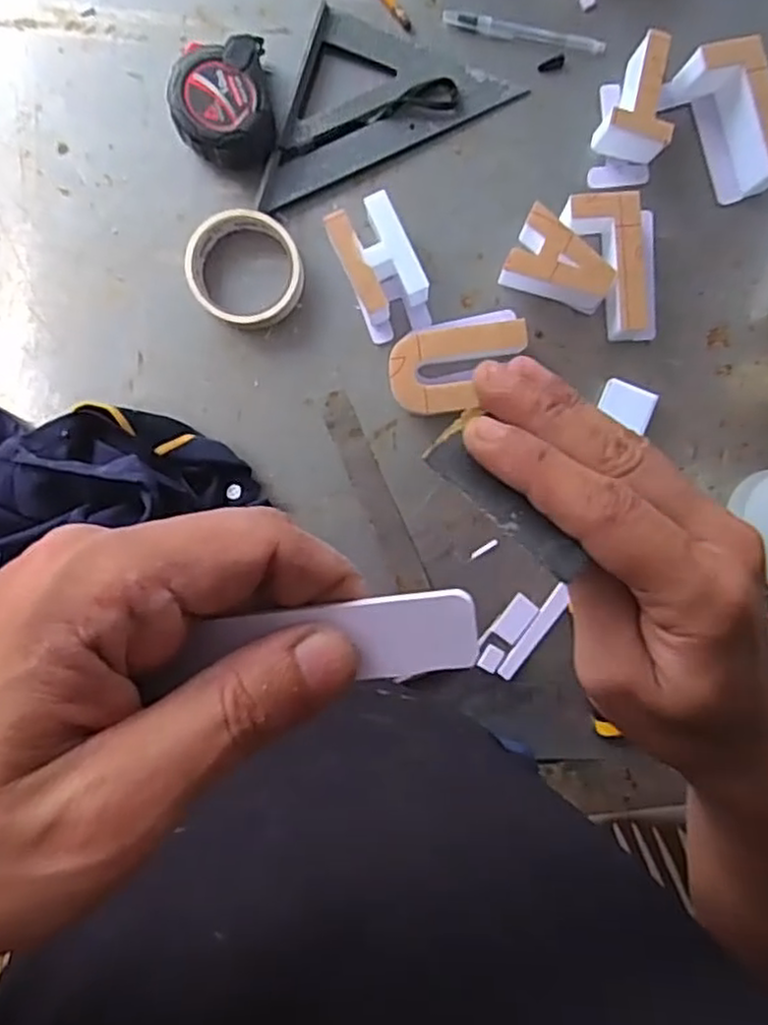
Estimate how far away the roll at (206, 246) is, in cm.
57.7
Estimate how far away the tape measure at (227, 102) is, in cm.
56.6
